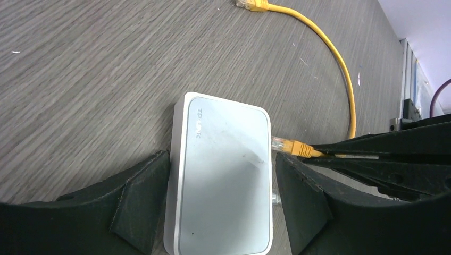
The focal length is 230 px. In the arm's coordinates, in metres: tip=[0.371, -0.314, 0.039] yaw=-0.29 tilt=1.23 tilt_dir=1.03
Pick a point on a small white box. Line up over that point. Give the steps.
Small white box: at (218, 220)
Spot straight below the gripper: (221, 156)
Gap right in the picture ≈ -0.005 m
Gap up in the picture ≈ -0.039 m
Picture right, in the arm's axes = (cos(yaw), sin(yaw)) = (cos(-0.29), sin(-0.29)) = (0.958, -0.286)
Picture up, in the arm's axes = (-sin(yaw), cos(yaw)) = (0.286, 0.958)
Move = gap right * picture right + gap up * picture up = -0.005 * (0.958, -0.286) + (-0.039) * (0.286, 0.958) = (-0.016, -0.036) m
Target = tip + move = (0.371, -0.314) + (-0.016, -0.036) = (0.355, -0.350) m
Distance to move = sqrt((-0.016)^2 + (-0.036)^2) = 0.039 m
Lined up before the move (within 0.02 m)? 0.039 >= 0.02, so no
